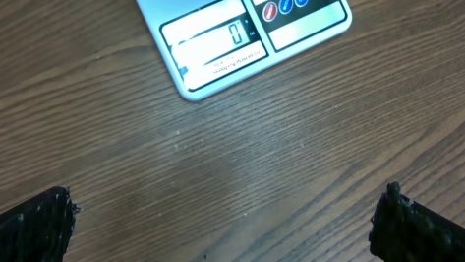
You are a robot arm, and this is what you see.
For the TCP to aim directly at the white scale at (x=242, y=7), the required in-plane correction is 11 millimeters to the right and 23 millimeters up.
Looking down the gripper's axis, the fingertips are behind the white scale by 179 millimeters.
